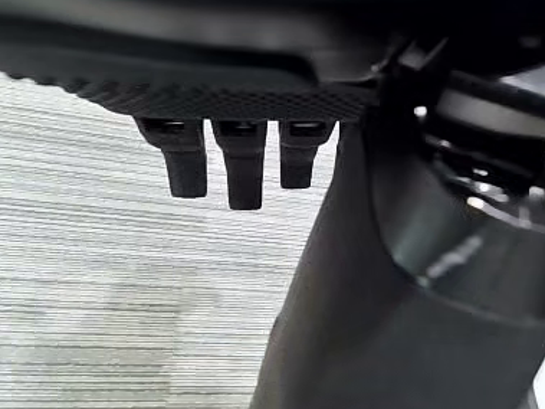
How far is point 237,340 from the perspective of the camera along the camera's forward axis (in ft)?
1.992

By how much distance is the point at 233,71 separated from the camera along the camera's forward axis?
6.6 centimetres

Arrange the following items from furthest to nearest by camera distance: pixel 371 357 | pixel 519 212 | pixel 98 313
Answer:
pixel 98 313 → pixel 371 357 → pixel 519 212

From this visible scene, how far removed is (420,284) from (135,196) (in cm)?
61.1

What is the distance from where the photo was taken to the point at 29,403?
53.9cm

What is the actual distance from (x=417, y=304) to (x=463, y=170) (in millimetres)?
24

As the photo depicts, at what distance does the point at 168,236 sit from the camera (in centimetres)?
63.3

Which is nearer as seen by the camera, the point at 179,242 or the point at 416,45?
the point at 416,45

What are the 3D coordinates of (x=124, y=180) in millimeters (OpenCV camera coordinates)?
(-211, -36, 647)

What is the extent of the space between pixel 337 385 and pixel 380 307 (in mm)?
24

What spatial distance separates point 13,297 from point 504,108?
0.633 meters

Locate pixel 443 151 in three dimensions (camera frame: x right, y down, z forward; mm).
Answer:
(28, -9, 69)

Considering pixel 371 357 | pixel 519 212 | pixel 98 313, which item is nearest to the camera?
pixel 519 212

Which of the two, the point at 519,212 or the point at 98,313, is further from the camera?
the point at 98,313

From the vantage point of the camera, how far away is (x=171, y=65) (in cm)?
6.6

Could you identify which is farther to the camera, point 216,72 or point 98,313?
point 98,313

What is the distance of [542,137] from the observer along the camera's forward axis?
6.5 centimetres

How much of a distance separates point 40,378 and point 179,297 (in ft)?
0.565

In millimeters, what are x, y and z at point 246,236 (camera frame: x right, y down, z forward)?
(-37, 47, 654)

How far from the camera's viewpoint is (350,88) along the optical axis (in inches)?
2.93

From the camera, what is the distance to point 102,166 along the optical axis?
0.648 metres

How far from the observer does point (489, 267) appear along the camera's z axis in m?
0.066

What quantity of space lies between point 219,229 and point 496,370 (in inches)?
23.01
